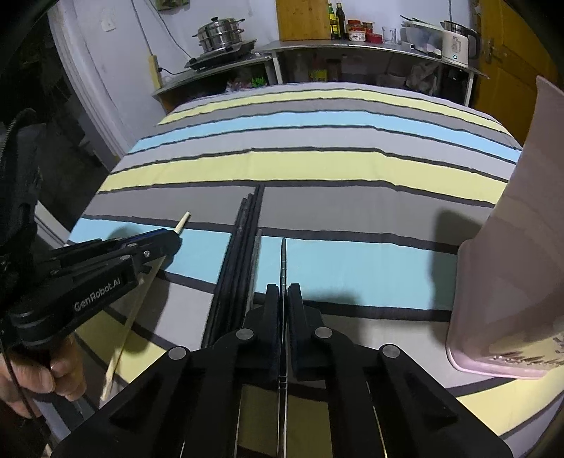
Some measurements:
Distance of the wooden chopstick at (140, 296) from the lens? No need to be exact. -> around 15 centimeters
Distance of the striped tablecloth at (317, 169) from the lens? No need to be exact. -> around 19 centimeters
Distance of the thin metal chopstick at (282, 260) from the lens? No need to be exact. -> around 14 centimeters
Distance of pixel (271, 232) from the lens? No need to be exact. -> around 16 centimeters
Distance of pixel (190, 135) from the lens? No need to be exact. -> around 30 centimeters
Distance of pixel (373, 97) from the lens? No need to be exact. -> around 28 centimeters
